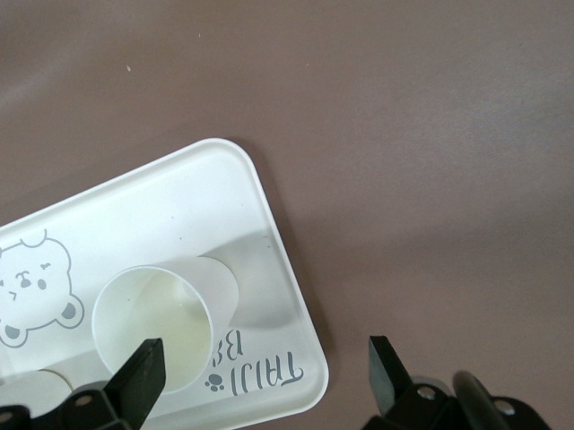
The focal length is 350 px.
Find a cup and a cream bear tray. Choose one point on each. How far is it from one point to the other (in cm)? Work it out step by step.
Cup: pixel (182, 304), depth ~ 28.2 cm
Cream bear tray: pixel (194, 203), depth ~ 27.7 cm
Offset in the image plane ~ 8.2 cm
Depth offset = 28.2 - 27.7 = 0.5 cm
Total distance = sqrt(offset in the image plane**2 + depth offset**2) = sqrt(8.2**2 + 0.5**2) = 8.2 cm
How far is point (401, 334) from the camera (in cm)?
26.1
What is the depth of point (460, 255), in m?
0.25
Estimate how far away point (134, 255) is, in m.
0.29
